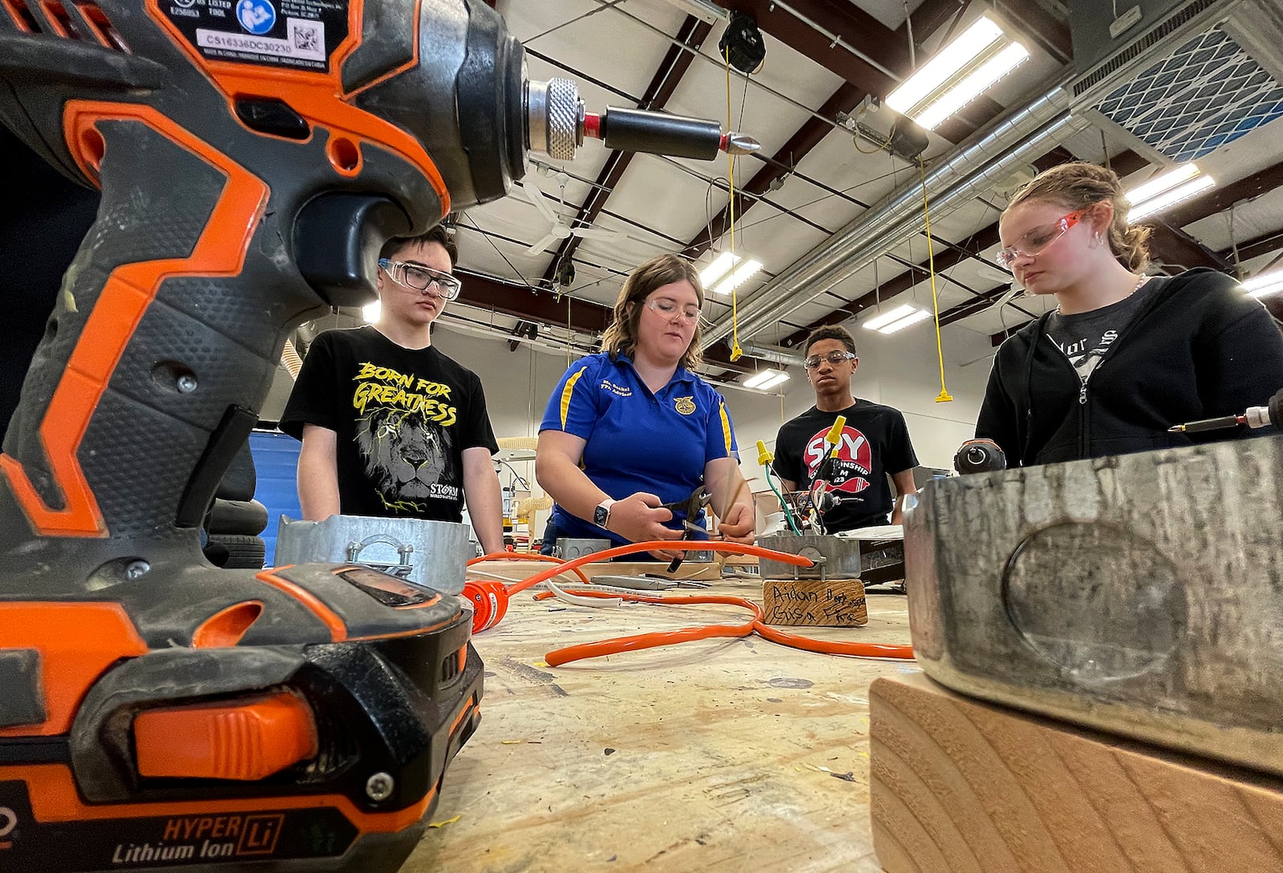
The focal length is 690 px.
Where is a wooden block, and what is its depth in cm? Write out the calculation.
Position in the image: (815, 603)
Endpoints: (762, 600), (868, 609)
Apparent size = √((868 − 762)² + (609 − 600)²) = 106 px
Physical size ≈ 11.0 cm
Distance = focal length × physical size ÷ apparent size = 690 × 11.0 ÷ 106 = 71.6 cm
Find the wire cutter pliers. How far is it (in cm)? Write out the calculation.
Position in the image: (690, 517)
Endpoints: (671, 572), (701, 485)
Apparent size = √((701 − 671)² + (572 − 485)²) = 92 px
Physical size ≈ 15.5 cm
Distance = focal length × physical size ÷ apparent size = 690 × 15.5 ÷ 92 = 116.2 cm
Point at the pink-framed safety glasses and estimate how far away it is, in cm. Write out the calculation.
Position in the image: (1038, 239)
Endpoints: (998, 262), (1087, 211)
Apparent size = √((1087 − 998)² + (262 − 211)²) = 103 px
Physical size ≈ 14.5 cm
Distance = focal length × physical size ÷ apparent size = 690 × 14.5 ÷ 103 = 97.1 cm
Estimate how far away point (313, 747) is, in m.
0.327
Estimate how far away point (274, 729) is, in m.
0.322
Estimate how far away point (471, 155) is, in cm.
43.0
